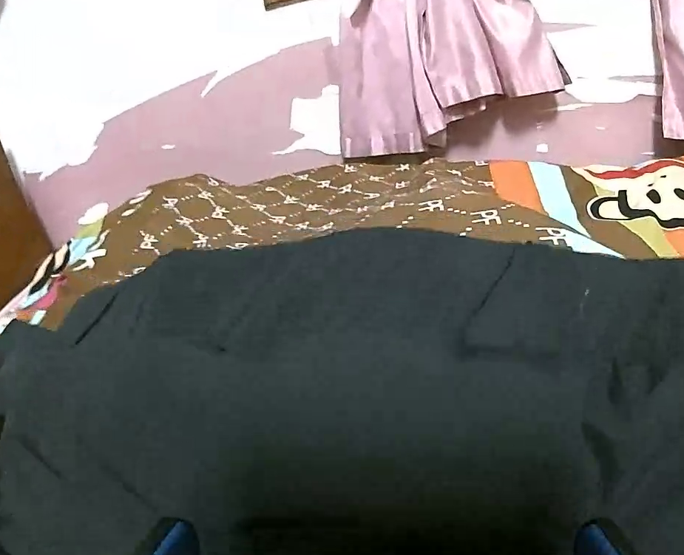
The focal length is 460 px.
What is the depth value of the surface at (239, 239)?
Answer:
Approx. 73.0cm.
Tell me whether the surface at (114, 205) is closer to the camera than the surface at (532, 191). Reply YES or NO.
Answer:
NO.
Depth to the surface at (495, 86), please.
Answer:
Approx. 86.9cm.
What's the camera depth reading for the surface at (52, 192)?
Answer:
Approx. 120.0cm.
